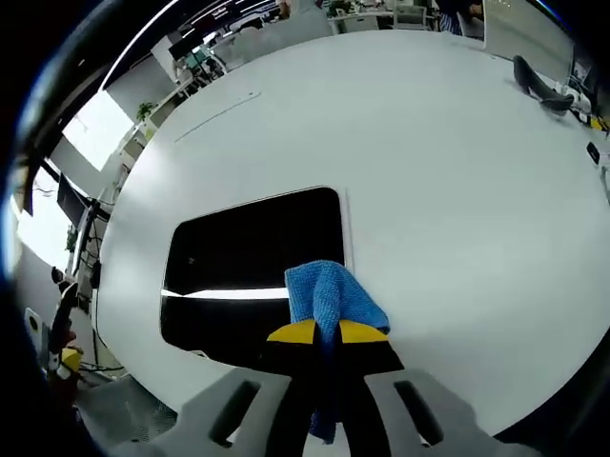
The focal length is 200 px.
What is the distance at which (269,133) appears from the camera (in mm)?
249

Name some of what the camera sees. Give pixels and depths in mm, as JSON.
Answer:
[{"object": "cloth", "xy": [330, 295], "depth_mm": 104}]

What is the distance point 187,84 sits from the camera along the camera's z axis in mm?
2398

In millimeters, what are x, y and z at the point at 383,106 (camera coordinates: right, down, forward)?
(91, -167, 215)

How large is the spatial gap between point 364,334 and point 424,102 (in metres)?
0.287

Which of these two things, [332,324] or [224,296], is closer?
[332,324]

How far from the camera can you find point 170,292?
7.16 inches

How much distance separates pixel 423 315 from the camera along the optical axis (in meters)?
0.116

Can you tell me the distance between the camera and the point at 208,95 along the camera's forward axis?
1.614 feet

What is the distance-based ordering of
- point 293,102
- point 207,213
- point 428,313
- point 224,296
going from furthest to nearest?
point 293,102 > point 207,213 > point 224,296 > point 428,313

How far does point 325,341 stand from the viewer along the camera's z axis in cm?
9.0

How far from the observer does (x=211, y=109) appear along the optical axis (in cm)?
39.2

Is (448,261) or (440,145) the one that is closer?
(448,261)

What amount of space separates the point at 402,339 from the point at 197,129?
510 millimetres

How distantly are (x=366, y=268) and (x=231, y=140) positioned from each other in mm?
277

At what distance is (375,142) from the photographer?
0.190 m

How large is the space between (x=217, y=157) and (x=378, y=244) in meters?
0.259

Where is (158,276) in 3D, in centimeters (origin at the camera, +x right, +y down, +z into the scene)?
(-20.9, 5.9, 20.4)
